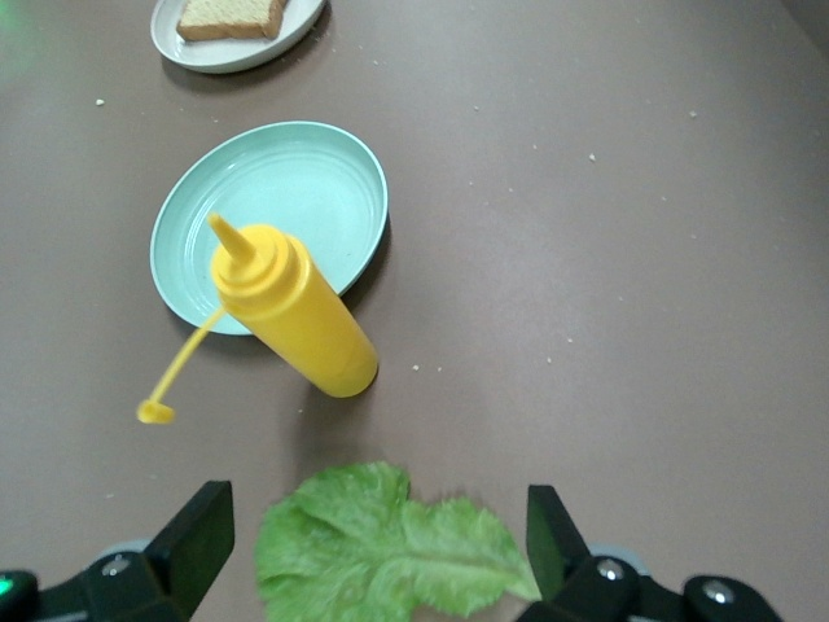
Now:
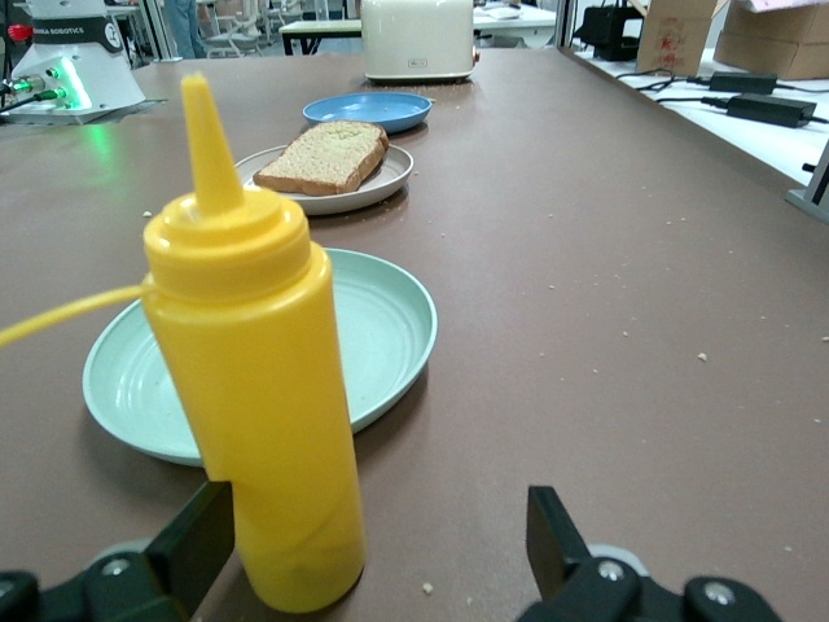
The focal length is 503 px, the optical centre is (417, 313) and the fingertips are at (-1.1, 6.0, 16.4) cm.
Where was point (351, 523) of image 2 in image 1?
[365, 351]
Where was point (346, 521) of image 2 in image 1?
[362, 352]
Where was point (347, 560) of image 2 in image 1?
[368, 368]
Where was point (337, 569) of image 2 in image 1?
[364, 374]
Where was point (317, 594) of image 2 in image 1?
[357, 386]
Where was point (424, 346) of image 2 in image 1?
[381, 204]
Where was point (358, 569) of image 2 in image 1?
[375, 367]
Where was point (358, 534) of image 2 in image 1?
[370, 353]
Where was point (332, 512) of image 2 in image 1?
[353, 353]
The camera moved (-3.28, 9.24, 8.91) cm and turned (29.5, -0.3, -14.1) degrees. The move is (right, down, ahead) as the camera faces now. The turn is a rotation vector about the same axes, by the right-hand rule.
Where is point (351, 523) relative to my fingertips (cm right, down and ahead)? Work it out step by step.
Match in image 1: (365, 351)
Lens distortion: small
Corrected for the turn = (365, 351) rotated by (-29.5, 0.3, 14.1) degrees = (313, 629)
Disparity in y = 629 − 523 = 106 px
Pixels from centre = 629 − 313 = 316 px
Depth = (focal length × move down − pixels from centre × move ahead) / disparity = (503 × 9.24 − 316 × 8.91) / 106 = (4647.72 − 2815.56) / 106 = 1832.16 / 106 = 17.3 cm
Right of the camera = (x − centre x) × depth / focal length = (351 − 417) × 17.3 / 503 = -2.3 cm
Down from the camera = (y − centre y) × depth / focal length = (523 − 313) × 17.3 / 503 = 7.2 cm
From the fingertips = (right, down, depth) − fingertips = (-2.3, 7.2, 17.3) − (-1.1, 6.0, 16.4) = (-1.2, 1.2, 0.9) cm
Between the fingers? maybe
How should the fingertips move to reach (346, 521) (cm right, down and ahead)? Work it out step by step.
Match in image 1: (362, 352)
Lens distortion: small
Corrected for the turn = (362, 352) rotated by (-29.5, 0.3, 14.1) degrees = (309, 629)
Disparity in y = 629 − 521 = 108 px
Pixels from centre = 629 − 313 = 316 px
Depth = (focal length × move down − pixels from centre × move ahead) / disparity = (503 × 9.24 − 316 × 8.91) / 108 = (4647.72 − 2815.56) / 108 = 1832.16 / 108 = 17.0 cm
Right of the camera = (x − centre x) × depth / focal length = (346 − 417) × 17.0 / 503 = -2.4 cm
Down from the camera = (y − centre y) × depth / focal length = (521 − 313) × 17.0 / 503 = 7.0 cm
From the fingertips = (right, down, depth) − fingertips = (-2.4, 7.0, 17.0) − (-1.1, 6.0, 16.4) = (-1.3, 1.0, 0.6) cm
Between the fingers? maybe
